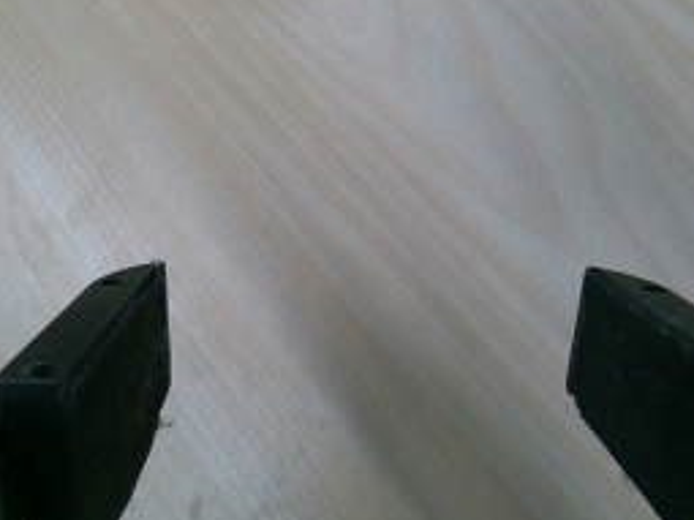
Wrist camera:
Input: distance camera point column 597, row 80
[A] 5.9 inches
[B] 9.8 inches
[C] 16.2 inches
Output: A
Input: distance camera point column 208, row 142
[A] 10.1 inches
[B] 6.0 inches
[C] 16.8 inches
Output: B
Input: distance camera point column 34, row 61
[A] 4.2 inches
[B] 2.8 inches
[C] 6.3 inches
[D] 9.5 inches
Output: C
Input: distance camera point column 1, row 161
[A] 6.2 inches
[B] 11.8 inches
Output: A
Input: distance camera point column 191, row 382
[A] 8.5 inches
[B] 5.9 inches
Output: B
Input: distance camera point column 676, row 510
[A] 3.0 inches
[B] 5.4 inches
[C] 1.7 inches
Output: A
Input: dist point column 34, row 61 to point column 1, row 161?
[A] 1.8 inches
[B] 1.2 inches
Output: B
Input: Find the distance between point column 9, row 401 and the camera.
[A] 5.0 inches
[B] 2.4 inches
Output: B
